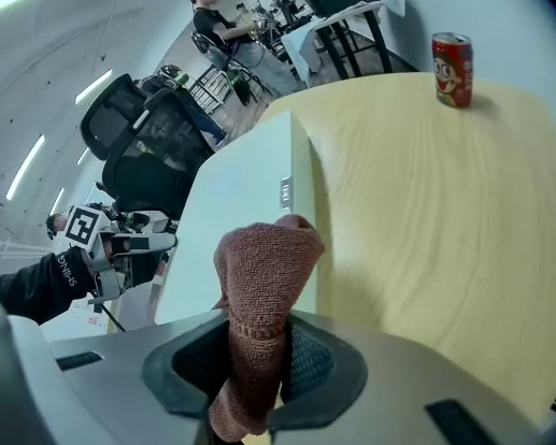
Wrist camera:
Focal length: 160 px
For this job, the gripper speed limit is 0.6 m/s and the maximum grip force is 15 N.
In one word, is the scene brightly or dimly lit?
Brightly
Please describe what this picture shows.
A gripper holds a brown cloth near a light wooden table with a red can on it, while people, chairs and other equipment are visible in the room behind.
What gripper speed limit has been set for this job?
The gripper speed limit is 0.6 m/s.
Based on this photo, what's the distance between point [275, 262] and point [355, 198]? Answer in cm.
13.8 centimetres
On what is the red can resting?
On the wooden table
